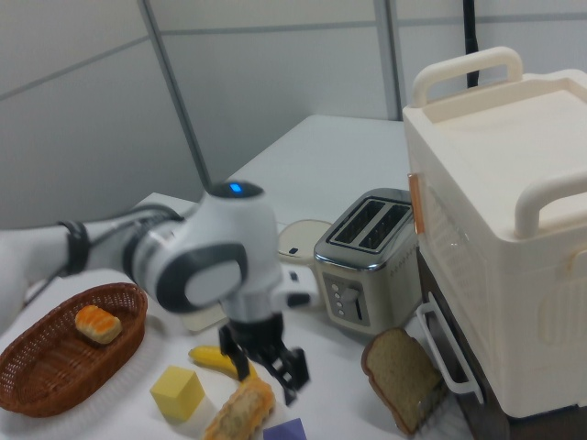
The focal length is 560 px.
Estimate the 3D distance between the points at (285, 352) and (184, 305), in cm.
20.1
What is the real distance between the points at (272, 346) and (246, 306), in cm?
8.8
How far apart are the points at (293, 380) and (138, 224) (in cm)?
30.0
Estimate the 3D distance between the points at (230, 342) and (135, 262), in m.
0.249
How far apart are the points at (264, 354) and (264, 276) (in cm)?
14.4
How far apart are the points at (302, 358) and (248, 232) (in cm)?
21.6
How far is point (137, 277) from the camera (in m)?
0.645
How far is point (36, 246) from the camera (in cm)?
59.0
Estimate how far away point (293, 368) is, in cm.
75.0
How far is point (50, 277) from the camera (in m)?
0.631
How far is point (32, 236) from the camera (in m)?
0.590
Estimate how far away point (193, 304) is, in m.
0.624
